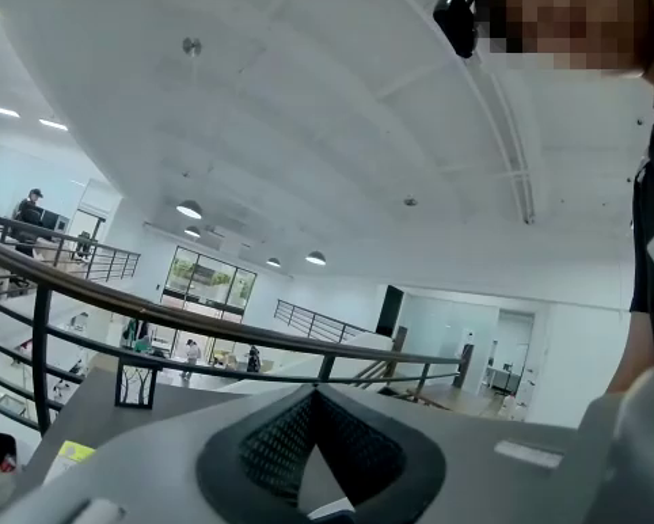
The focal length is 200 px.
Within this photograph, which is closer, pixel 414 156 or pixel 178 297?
pixel 414 156

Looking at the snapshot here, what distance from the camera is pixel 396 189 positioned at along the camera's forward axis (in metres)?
3.685

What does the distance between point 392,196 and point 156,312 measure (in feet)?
13.476

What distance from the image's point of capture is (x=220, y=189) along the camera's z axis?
15.938 feet

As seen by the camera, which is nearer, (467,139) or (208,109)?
(467,139)

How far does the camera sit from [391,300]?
5.488m

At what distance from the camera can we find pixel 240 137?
327.3cm

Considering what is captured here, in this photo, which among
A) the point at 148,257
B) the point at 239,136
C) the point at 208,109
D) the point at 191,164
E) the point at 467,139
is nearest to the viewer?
the point at 467,139

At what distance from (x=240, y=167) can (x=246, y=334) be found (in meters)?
4.330

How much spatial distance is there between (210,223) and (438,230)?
6.448m

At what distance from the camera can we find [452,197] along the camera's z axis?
332.5cm

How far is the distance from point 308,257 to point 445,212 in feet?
10.447

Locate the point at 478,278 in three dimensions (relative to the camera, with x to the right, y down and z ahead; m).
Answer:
(2.714, 0.243, 3.243)

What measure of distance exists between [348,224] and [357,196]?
1380 mm

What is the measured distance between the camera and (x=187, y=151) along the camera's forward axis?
365.8cm

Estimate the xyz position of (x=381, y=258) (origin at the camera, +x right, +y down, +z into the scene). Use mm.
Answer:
(1359, -97, 5025)

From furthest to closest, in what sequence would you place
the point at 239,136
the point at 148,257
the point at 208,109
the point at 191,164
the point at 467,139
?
the point at 148,257, the point at 191,164, the point at 239,136, the point at 208,109, the point at 467,139

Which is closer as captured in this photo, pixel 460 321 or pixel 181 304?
pixel 460 321

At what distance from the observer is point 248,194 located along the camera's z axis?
5.104m

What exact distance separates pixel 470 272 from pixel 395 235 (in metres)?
1.969

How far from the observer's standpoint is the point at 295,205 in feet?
16.983

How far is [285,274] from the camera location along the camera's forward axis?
728.2 centimetres

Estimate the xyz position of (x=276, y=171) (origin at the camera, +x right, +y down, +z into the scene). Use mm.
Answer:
(-1041, -1913, 4106)
